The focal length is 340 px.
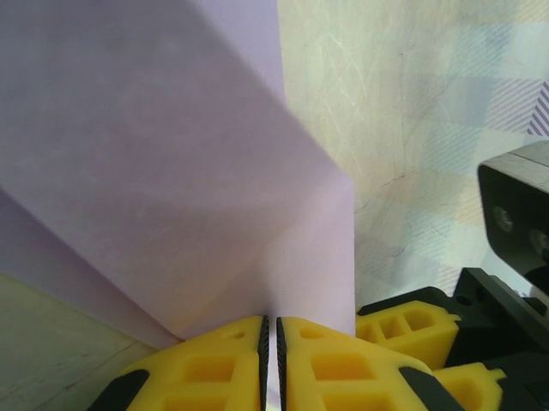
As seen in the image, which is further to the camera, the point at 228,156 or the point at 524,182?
the point at 524,182

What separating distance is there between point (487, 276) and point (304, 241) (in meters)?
0.107

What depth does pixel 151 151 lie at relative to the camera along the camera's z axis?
0.062m

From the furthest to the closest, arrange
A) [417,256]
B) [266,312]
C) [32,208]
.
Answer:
[417,256] > [266,312] > [32,208]

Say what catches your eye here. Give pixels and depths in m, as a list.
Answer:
- paper (171, 163): 0.065 m

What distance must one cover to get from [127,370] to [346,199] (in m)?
0.074

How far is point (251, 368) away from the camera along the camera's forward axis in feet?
0.209

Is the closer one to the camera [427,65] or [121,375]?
[121,375]

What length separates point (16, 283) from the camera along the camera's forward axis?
51 mm

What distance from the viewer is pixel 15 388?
5.5 centimetres

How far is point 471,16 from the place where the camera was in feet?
0.562

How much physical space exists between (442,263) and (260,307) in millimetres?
260

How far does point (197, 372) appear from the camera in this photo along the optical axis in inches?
2.79

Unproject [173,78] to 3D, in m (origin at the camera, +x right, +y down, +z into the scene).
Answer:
(-0.017, -0.023, 0.061)

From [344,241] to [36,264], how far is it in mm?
82

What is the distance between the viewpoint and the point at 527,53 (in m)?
0.323

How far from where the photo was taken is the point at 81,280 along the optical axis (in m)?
0.058

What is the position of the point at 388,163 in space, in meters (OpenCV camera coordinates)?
(0.051, -0.018, 0.144)
